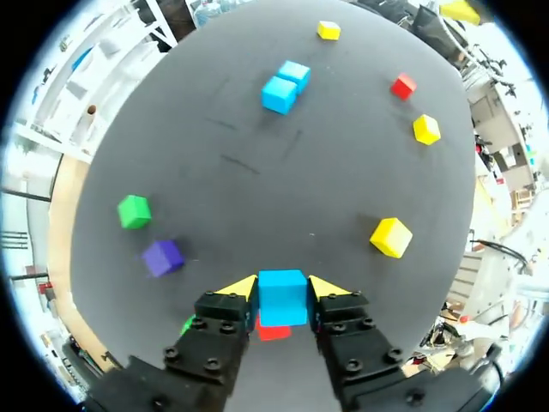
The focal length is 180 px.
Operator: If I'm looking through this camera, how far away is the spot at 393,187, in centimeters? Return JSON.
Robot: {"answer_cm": 19.0}
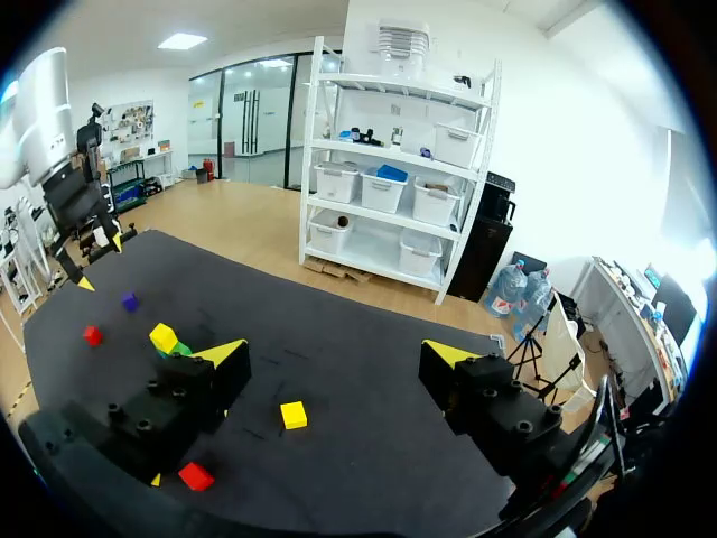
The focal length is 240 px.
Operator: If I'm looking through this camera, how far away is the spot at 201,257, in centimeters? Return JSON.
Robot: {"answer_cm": 58.0}
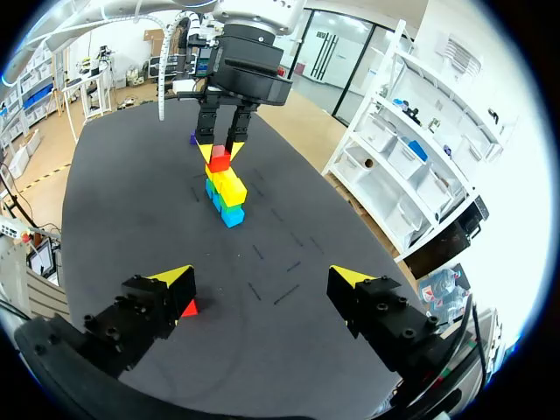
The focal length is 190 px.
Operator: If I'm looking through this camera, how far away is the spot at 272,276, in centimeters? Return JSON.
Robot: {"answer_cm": 30.0}
